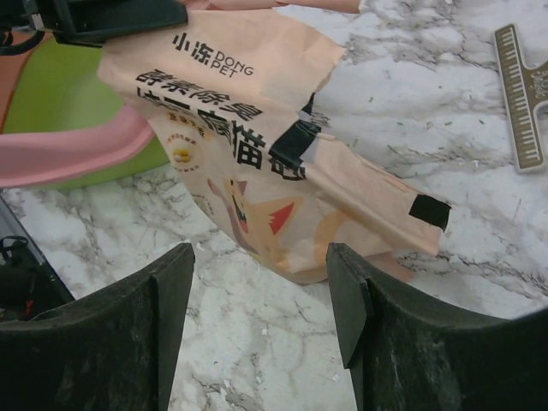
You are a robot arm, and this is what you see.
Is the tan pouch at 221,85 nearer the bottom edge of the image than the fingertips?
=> No
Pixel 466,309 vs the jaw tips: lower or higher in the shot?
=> Lower
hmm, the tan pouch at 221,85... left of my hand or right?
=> Left
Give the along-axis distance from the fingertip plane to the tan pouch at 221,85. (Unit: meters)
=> 0.138 m
